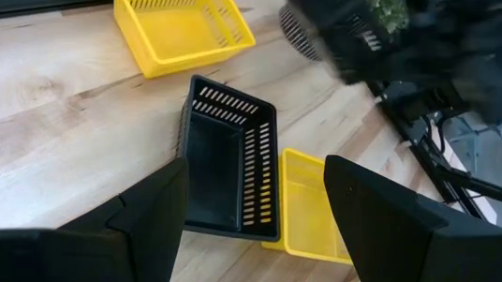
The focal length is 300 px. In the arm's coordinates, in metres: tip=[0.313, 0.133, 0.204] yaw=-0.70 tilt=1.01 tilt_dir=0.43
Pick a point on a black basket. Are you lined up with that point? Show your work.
Black basket: pixel (230, 161)
Spot straight below the gripper: (104, 242)
Error right in the picture ≈ 0.127 m
Error up in the picture ≈ 0.101 m
Picture right, in the arm's axes = (cos(yaw), sin(yaw)) = (cos(-0.70), sin(-0.70)) = (0.765, -0.644)
Picture up, in the arm's axes = (-sin(yaw), cos(yaw)) = (0.644, 0.765)
Move = error right × picture right + error up × picture up = 0.127 × (0.765, -0.644) + 0.101 × (0.644, 0.765) = (0.162, -0.005) m
New position = tip + move = (0.313, 0.133) + (0.162, -0.005) = (0.475, 0.128) m
Length of the move = √(0.162² + (-0.005)²) = 0.162 m
Lined up (within 0.02 m)? 0.162 ≥ 0.02, so no
